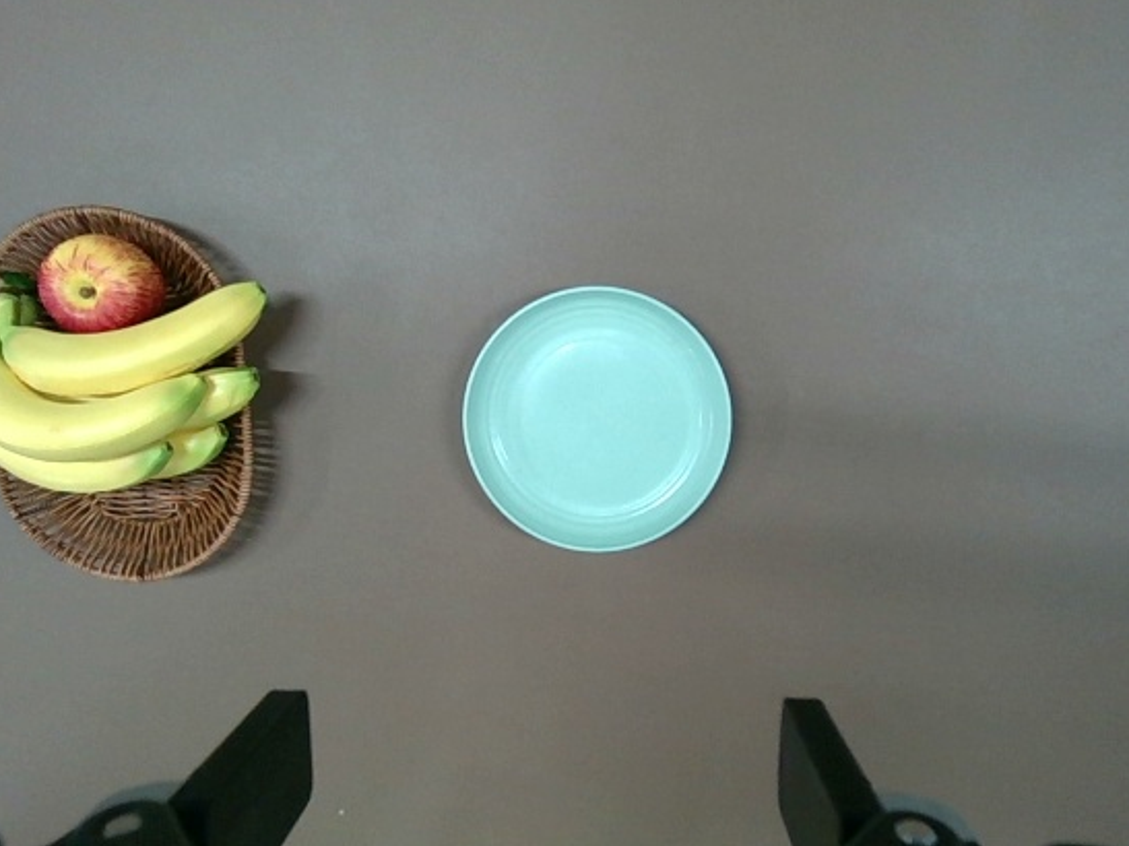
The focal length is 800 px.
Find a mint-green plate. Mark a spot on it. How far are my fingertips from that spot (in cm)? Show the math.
Where the fingertips would meet: pixel (546, 744), depth: about 16.4 cm
Mint-green plate: pixel (597, 411), depth: about 60.9 cm
Forward = object depth - fingertip depth = 60.9 - 16.4 = 44.5 cm
Right of the fingertips: about 1.1 cm
Down from the fingertips: about -8.5 cm
Distance = sqrt(forward^2 + right^2 + down^2) = sqrt(44.5^2 + 1.1^2 + (-8.5)^2) = 45.3 cm
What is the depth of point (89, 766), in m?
0.678
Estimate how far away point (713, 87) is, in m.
0.573
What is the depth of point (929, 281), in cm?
59.4
